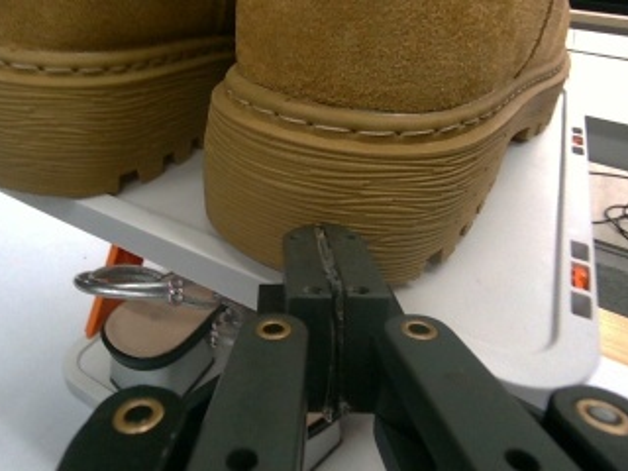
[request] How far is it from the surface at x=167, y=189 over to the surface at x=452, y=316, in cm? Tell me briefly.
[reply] The Euclidean distance from the surface at x=167, y=189 to the surface at x=452, y=316 measures 11 centimetres.
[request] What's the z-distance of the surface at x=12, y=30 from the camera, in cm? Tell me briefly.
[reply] The z-distance from the camera to the surface at x=12, y=30 is 11 centimetres.
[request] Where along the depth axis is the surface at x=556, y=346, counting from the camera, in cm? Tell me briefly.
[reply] The distance between the lens and the surface at x=556, y=346 is 9 centimetres.
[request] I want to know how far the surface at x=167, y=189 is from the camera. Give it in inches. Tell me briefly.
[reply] The range from the camera to the surface at x=167, y=189 is 6 inches.
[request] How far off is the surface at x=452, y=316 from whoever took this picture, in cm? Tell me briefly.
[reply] From where the picture was taken, the surface at x=452, y=316 is about 10 centimetres away.
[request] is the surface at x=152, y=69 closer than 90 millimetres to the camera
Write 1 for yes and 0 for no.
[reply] 0
